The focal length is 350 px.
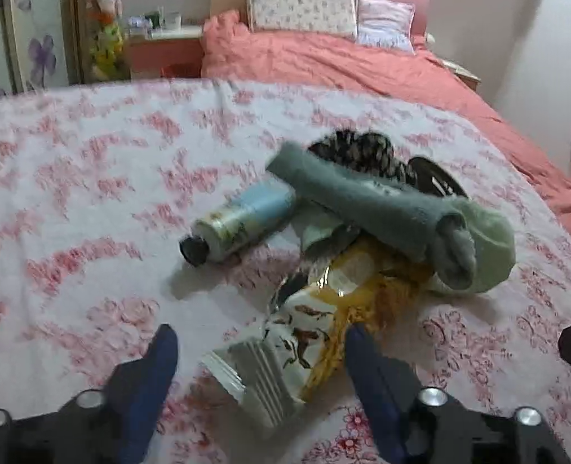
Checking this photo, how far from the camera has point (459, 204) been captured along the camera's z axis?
197 millimetres

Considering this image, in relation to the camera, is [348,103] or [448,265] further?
[348,103]

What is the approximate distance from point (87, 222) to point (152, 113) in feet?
0.512

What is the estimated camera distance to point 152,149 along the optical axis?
0.251m

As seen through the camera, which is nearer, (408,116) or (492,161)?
(492,161)

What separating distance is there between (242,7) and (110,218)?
2.032 metres

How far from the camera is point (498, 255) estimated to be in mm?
183

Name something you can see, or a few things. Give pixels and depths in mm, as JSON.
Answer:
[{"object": "pale green cloth", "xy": [487, 241], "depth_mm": 185}, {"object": "snack wrapper", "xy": [309, 336], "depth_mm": 127}, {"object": "bottle", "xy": [243, 229], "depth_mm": 179}, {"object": "grey-green sock", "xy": [384, 212], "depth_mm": 153}]

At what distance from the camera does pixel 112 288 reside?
0.157m

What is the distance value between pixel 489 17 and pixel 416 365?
10.133ft

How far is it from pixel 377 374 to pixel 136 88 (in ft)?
1.234

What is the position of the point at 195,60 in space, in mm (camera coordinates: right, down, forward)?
(-476, -942, 1679)

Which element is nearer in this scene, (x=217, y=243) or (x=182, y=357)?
(x=182, y=357)

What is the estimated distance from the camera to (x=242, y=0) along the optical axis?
1.702 m

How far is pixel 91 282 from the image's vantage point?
0.513ft

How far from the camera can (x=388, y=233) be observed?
0.154 metres

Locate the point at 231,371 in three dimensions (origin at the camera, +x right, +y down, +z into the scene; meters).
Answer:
(-0.019, 0.050, 0.116)

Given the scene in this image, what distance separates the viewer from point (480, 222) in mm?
191
